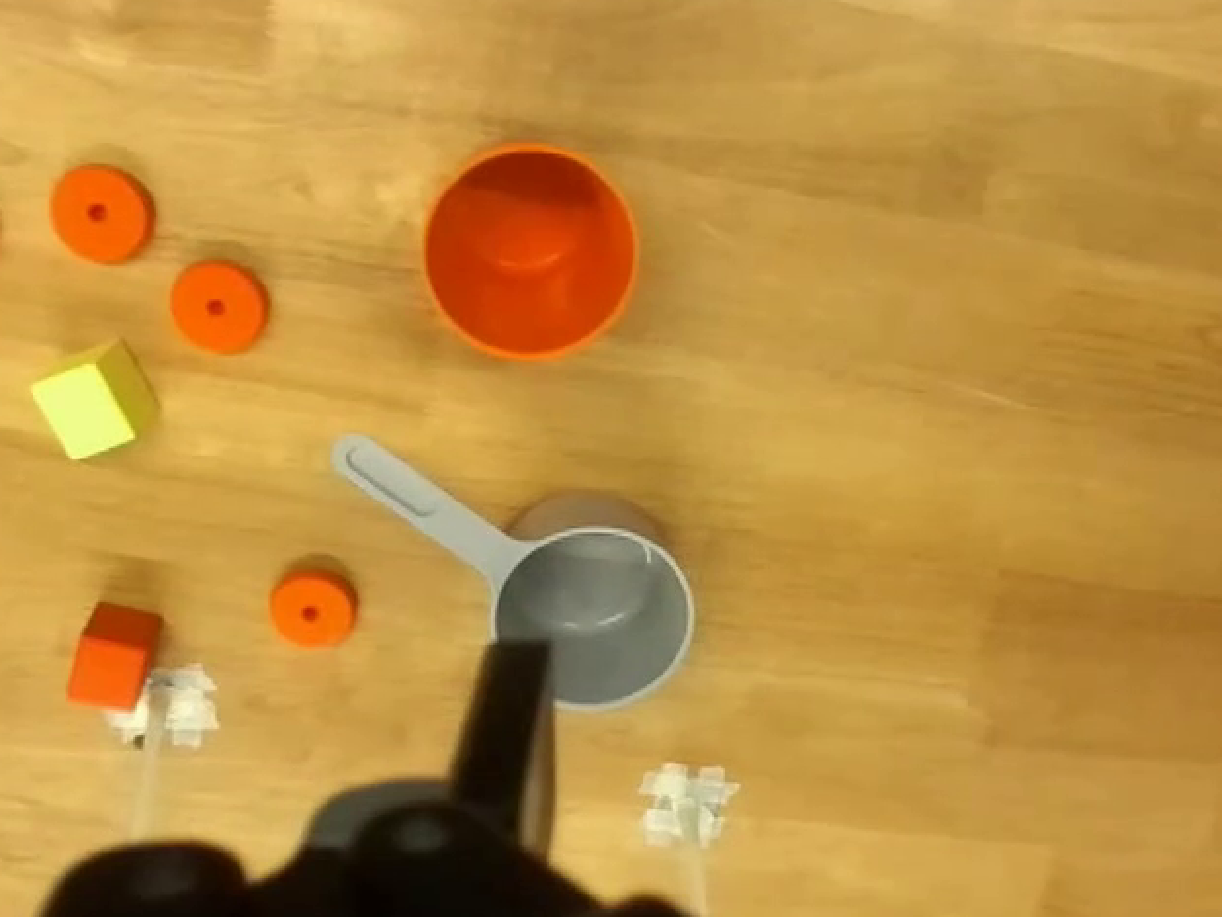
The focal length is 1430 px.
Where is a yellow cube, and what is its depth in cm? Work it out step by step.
Position in the image: (98, 397)
Edges: (49, 424), (144, 377)
Span in the image = √((144 − 49)² + (424 − 377)²) = 106 px
True span ≈ 4.0 cm
Distance = focal length × true span ÷ span in the image = 1430 × 4.0 ÷ 106 = 54.0 cm
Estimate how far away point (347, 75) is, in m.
0.555
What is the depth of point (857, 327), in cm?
62.3
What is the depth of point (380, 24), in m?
0.549
